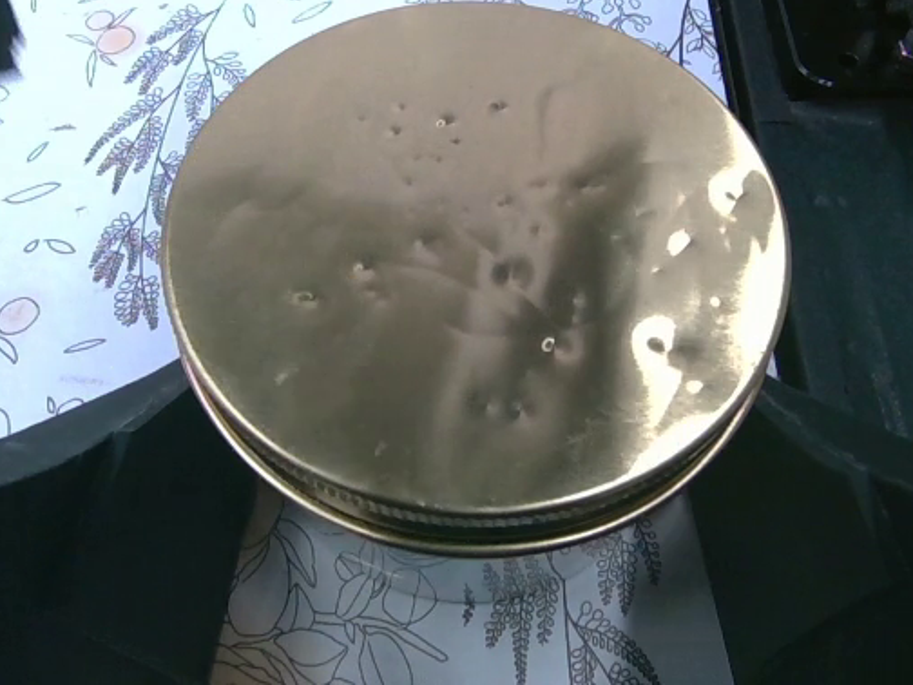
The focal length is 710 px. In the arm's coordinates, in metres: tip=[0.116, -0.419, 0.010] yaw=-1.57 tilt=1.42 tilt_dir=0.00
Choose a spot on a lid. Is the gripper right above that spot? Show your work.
Lid: pixel (473, 250)
Spot straight below the gripper: (470, 342)
Gap right in the image ≈ -0.001 m
Gap up in the image ≈ -0.014 m (as if seen from straight overhead; perspective puts the point's pixel above the landing spot)
Image right, in the arm's axes = (cos(yaw), sin(yaw)) = (cos(-1.57), sin(-1.57)) = (0.001, -1.000)
Image up, in the arm's axes = (-sin(yaw), cos(yaw)) = (1.000, 0.001)
Move = gap right × image right + gap up × image up = -0.001 × (0.001, -1.000) + (-0.014) × (1.000, 0.001) = (-0.014, 0.001) m
Goal = tip + move = (0.116, -0.419) + (-0.014, 0.001) = (0.102, -0.418) m
Length of the move = √((-0.014)² + 0.001²) = 0.014 m
Lined up (within 0.02 m)? 0.014 < 0.02, so yes
